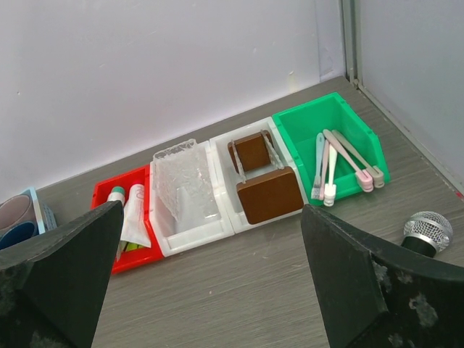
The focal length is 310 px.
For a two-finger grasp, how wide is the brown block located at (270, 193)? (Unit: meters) I'd estimate 0.077 meters.
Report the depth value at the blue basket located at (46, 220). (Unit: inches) I'd say 24.1 inches.
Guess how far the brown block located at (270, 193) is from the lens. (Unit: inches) 16.1 inches or so.
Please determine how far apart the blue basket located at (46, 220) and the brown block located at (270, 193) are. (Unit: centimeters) Around 45.8 centimeters.
